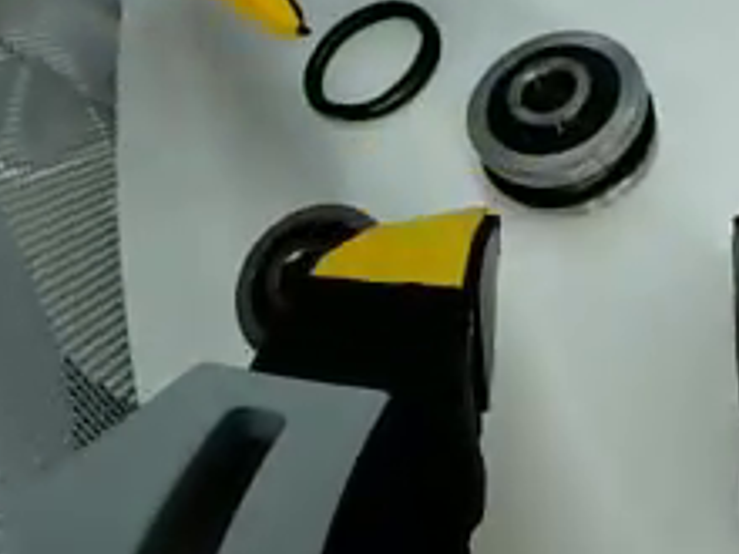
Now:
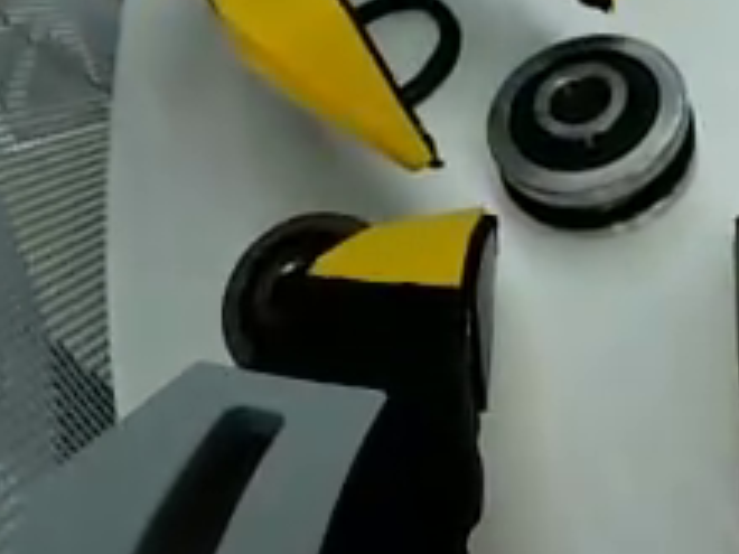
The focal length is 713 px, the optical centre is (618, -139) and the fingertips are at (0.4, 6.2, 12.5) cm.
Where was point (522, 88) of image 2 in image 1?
[497, 83]
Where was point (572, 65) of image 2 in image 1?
[541, 60]
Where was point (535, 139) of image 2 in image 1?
[510, 127]
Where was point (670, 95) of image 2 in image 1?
[629, 82]
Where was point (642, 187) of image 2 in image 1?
[610, 165]
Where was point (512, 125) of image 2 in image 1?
[488, 116]
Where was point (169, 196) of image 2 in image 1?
[179, 200]
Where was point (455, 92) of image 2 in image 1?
[436, 91]
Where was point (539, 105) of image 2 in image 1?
[512, 97]
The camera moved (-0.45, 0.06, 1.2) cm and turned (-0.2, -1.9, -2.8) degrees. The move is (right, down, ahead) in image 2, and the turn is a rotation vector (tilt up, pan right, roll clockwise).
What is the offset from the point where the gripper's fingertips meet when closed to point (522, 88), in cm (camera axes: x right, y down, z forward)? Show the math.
Match in image 1: (497, 83)
Lens distortion: small
Without the rotation = (497, 83) rotated by (0.2, 1.9, 2.8) degrees = (511, 74)
Parallax in y = 74 - 88 = -14 px
Pixels from centre = 74 - (-139) = 213 px
Depth = (focal length * move down - pixels from centre * move ahead) / parallax = (713 * 0.06 - 213 * 1.2) / (-14) = (42.78 - 255.6) / (-14) = -212.82 / (-14) = 15.2 cm
Right of the camera ≈ -2.1 cm
Down from the camera ≈ 5.1 cm
From the fingertips = (right, down, depth) - fingertips = (-2.1, 5.1, 15.2) - (0.4, 6.2, 12.5) = (-2.5, -1.1, 2.7) cm
Would the fingertips close on that exact spot? no
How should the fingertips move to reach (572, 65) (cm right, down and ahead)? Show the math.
Match in image 1: (541, 60)
Lens distortion: small
Without the rotation = (541, 60) rotated by (0.2, 1.9, 2.8) degrees = (555, 53)
Parallax in x = 555 - 572 = -17 px
Pixels from centre = 555 - 618 = -63 px
Depth = (focal length * move right - pixels from centre * move ahead) / parallax = (713 * (-0.45) - (-63) * 1.2) / (-17) = (-320.85 - (-75.6)) / (-17) = -245.25 / (-17) = 14.4 cm
Right of the camera ≈ -1.0 cm
Down from the camera ≈ 4.3 cm
From the fingertips = (right, down, depth) - fingertips = (-1.0, 4.3, 14.4) - (0.4, 6.2, 12.5) = (-1.4, -1.9, 1.9) cm
Would the fingertips close on that exact spot? no
